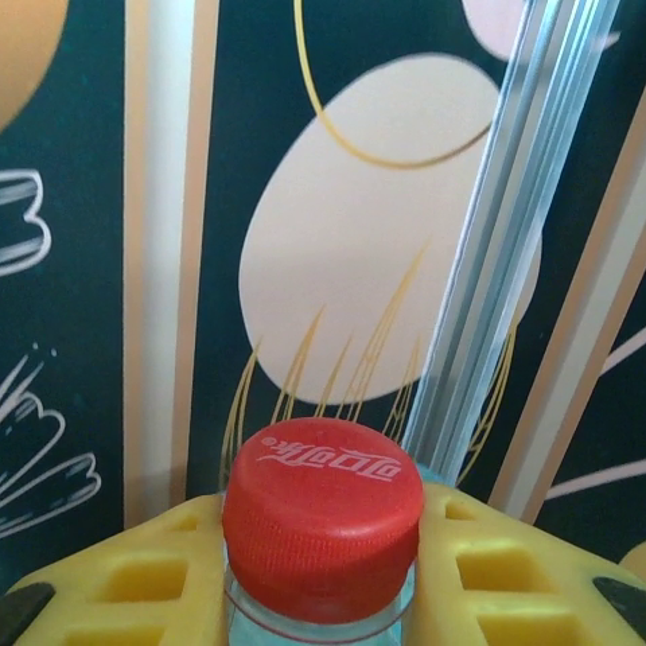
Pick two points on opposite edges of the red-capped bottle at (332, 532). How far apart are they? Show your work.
Physical span ≈ 2.9 cm
Edge pixels: (224, 532), (416, 532)
Apparent span = 416 - 224 = 192 px
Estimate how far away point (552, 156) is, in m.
0.365
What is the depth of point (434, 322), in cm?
43.5
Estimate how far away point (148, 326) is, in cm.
29.8
